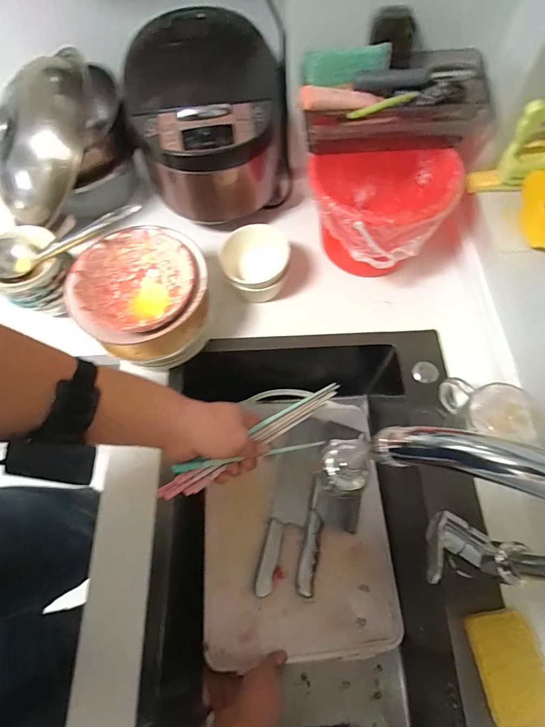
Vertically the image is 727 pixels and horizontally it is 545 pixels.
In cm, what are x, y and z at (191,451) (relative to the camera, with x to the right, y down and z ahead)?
(-8.7, 9.5, 41.0)

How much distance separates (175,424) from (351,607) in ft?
1.52

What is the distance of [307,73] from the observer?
1.771ft

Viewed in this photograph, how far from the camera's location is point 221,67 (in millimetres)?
677

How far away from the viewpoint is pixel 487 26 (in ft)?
1.75

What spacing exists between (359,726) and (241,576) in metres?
0.30

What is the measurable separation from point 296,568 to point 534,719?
327 mm

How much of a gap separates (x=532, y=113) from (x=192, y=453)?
24.29 inches

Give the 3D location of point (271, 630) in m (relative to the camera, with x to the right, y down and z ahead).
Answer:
(-0.002, 0.408, 0.580)

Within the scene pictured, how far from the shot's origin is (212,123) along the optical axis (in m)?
0.57

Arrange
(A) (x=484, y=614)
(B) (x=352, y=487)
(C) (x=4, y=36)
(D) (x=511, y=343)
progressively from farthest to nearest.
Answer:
(C) (x=4, y=36) → (D) (x=511, y=343) → (A) (x=484, y=614) → (B) (x=352, y=487)

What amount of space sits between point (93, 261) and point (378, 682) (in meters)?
0.80

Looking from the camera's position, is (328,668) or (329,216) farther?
(328,668)

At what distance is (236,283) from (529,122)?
46.2 cm

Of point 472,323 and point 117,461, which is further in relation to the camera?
point 472,323

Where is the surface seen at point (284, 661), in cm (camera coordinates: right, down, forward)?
(1.7, 44.0, 56.2)

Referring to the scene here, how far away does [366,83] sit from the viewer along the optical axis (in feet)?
1.75

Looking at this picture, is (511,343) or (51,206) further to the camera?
(51,206)

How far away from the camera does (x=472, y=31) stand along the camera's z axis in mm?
541

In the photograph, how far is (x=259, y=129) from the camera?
1.874 feet

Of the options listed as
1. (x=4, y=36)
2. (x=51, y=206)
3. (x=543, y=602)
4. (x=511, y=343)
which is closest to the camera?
(x=543, y=602)

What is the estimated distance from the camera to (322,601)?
0.62m

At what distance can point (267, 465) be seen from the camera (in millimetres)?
698
